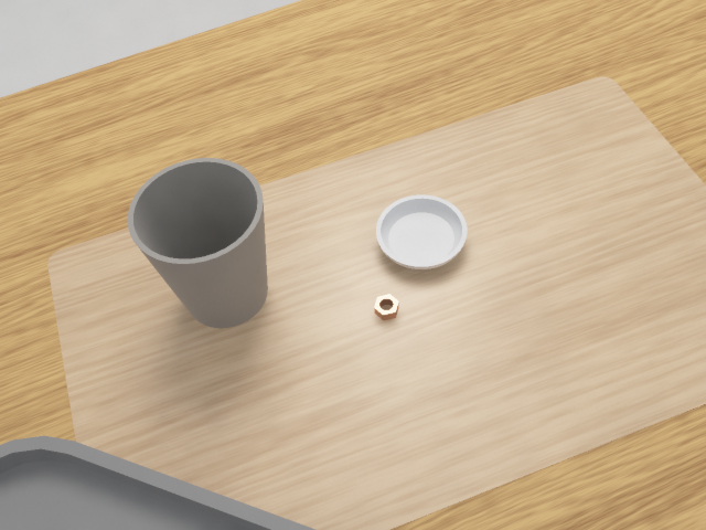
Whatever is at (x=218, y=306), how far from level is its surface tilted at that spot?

Approximately 82 degrees.

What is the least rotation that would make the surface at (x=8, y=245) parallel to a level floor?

Approximately 0 degrees.

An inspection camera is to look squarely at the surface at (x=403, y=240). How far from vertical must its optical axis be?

Approximately 0 degrees.

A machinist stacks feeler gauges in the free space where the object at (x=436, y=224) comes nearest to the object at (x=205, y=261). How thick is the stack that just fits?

Approximately 69 mm.

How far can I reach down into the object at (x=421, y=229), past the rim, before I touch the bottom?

Approximately 8 mm.

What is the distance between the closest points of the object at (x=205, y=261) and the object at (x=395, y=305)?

Approximately 65 mm.

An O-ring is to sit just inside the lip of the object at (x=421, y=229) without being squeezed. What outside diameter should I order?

Approximately 50 mm.

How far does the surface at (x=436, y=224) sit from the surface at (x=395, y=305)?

Approximately 67 mm.

